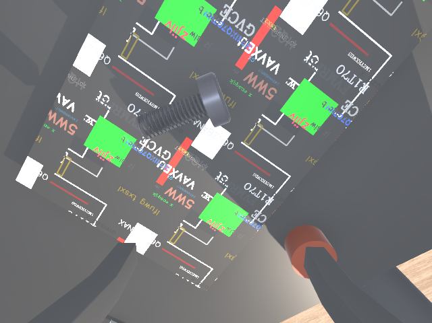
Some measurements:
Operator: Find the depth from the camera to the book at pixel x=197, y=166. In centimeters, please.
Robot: It's about 17.4 cm away.
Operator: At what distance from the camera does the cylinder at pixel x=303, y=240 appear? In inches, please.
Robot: It's roughly 7.3 in from the lens.
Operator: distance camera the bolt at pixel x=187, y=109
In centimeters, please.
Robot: 14.3 cm, roughly.
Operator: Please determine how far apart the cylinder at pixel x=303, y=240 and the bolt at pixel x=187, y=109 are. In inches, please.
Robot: My estimate is 5.0 in.
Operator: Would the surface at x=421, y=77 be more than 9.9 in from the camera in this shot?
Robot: no
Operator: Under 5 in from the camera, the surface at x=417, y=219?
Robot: no
